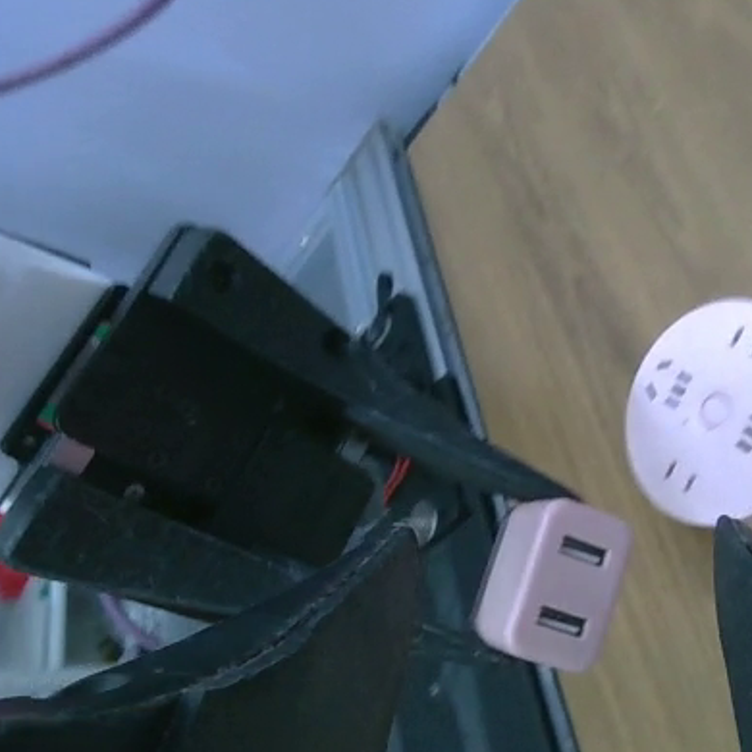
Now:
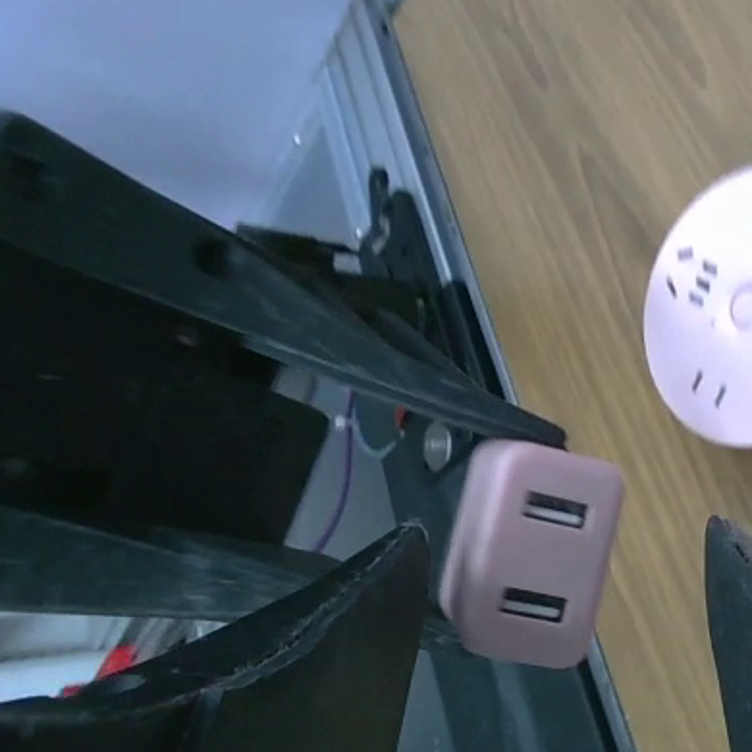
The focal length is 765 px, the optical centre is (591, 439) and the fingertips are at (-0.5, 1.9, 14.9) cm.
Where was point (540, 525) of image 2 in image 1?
[571, 562]
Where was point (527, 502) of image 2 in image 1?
[562, 543]
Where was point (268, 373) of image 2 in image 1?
[336, 439]
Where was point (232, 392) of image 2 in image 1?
[310, 451]
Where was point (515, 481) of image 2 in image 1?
[556, 526]
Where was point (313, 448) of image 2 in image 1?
[361, 503]
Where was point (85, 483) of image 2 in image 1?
[195, 509]
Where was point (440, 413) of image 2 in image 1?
[492, 476]
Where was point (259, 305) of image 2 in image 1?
[364, 382]
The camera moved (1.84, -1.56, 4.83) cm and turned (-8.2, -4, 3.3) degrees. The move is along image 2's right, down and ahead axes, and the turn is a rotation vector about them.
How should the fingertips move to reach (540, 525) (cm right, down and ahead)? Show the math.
Match in image 1: (571, 562)
Lens distortion: small
Without the rotation = (571, 562) rotated by (8.2, 4, -3.3) degrees = (628, 451)
Disparity in x = 628 - 540 = 88 px
Pixels from centre = 628 - 591 = 37 px
Depth = (focal length * move right - pixels from centre * move ahead) / disparity = (765 * 1.84 - 37 * 4.83) / 88 = (1407.6 - 178.71) / 88 = 1228.89 / 88 = 14.0 cm
Right of the camera = (x - centre x) * depth / focal length = (540 - 591) * 14.0 / 765 = -0.9 cm
Down from the camera = (y - centre y) * depth / focal length = (525 - 439) * 14.0 / 765 = 1.6 cm
From the fingertips = (right, down, depth) - fingertips = (-0.9, 1.6, 14.0) - (-0.5, 1.9, 14.9) = (-0.4, -0.3, -0.9) cm
Between the fingers? yes
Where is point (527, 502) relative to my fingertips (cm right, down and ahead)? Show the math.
Match in image 1: (562, 543)
Lens distortion: small
Without the rotation = (562, 543) rotated by (8.2, 4, -3.3) degrees = (618, 433)
Disparity in x = 618 - 527 = 91 px
Pixels from centre = 618 - 591 = 27 px
Depth = (focal length * move right - pixels from centre * move ahead) / disparity = (765 * 1.84 - 27 * 4.83) / 91 = (1407.6 - 130.41) / 91 = 1277.19 / 91 = 14.0 cm
Right of the camera = (x - centre x) * depth / focal length = (527 - 591) * 14.0 / 765 = -1.2 cm
Down from the camera = (y - centre y) * depth / focal length = (502 - 439) * 14.0 / 765 = 1.2 cm
From the fingertips = (right, down, depth) - fingertips = (-1.2, 1.2, 14.0) - (-0.5, 1.9, 14.9) = (-0.7, -0.7, -0.9) cm
Between the fingers? maybe
